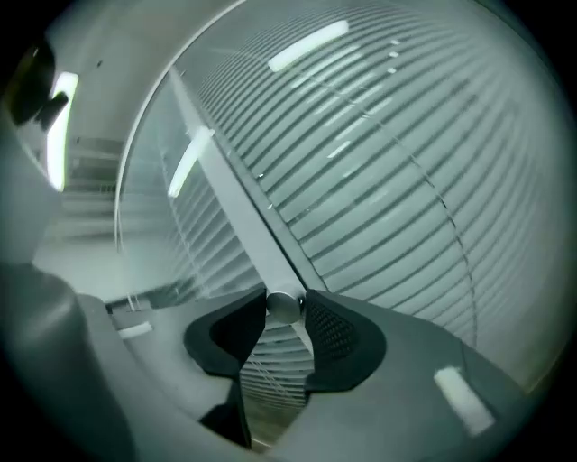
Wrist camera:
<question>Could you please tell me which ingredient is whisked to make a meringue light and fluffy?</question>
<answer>Egg whites</answer>
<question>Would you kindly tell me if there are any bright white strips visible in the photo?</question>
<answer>Yes, there are several.</answer>
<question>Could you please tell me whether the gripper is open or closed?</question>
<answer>Nearly closed, around something small</answer>
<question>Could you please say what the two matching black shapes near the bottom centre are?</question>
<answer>They are the fingers of the gripper.</answer>
<question>Is the point at 179,157 less than 490 millimeters from the camera? Return JSON.</question>
<answer>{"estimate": true}</answer>
<question>How far does the point at 180,163 lie from the point of view of this shot? Measure in millimeters. Return JSON.</question>
<answer>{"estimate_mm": 198}</answer>
<question>Need depth of the small round silver knob at 282,310 from the camera. Measure in millimeters. Return JSON.</question>
<answer>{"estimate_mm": 99}</answer>
<question>How long would a straight line from the small round silver knob at 282,310 to the point at 281,304 be? Measure in millimeters. Return JSON.</question>
<answer>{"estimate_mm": 6}</answer>
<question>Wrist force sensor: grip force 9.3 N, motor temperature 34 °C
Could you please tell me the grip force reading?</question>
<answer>9.3 N</answer>
